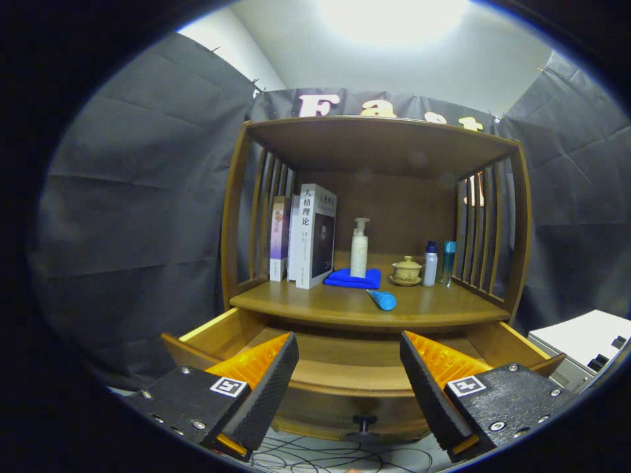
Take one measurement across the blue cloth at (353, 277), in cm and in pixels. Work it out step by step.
Real size: about 13.4 cm
Edges: (327, 277), (380, 279)
Apparent size = sqrt((380 - 327)^2 + (279 - 277)^2) = 53 px
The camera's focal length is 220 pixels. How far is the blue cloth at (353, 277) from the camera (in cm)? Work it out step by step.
Depth = focal length * real size / apparent size = 220 * 13.4 / 53 = 55.6 cm
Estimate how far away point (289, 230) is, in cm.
52.0
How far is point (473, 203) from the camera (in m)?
0.516
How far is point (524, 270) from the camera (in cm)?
28.4
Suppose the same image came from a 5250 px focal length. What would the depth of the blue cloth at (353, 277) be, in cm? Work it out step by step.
Depth = focal length * real size / apparent size = 5250 * 13.4 / 53 = 1327.4 cm
